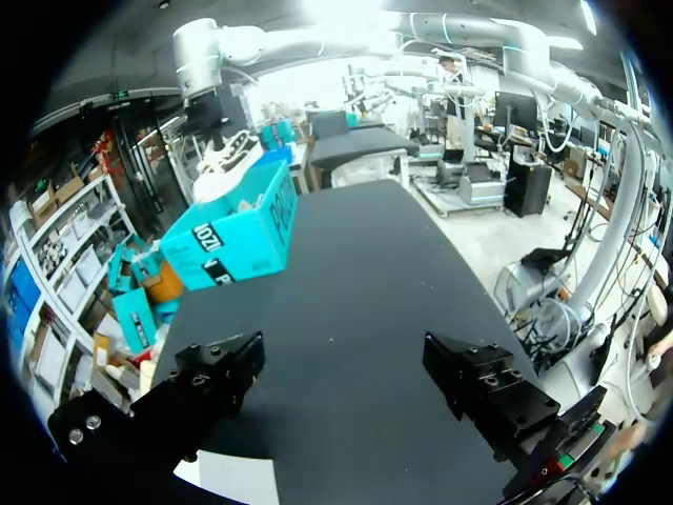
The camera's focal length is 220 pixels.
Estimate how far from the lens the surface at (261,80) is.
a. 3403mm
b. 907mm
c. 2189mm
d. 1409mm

a

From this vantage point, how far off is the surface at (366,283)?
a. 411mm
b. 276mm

a

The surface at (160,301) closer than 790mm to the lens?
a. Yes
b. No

b

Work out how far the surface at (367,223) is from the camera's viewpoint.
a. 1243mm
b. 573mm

b

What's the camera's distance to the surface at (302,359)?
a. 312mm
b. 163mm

a

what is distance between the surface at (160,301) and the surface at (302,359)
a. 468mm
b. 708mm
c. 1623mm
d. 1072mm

c

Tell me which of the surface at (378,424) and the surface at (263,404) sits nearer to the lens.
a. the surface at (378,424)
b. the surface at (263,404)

a

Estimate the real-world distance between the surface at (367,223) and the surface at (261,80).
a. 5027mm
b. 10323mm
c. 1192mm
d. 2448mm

a

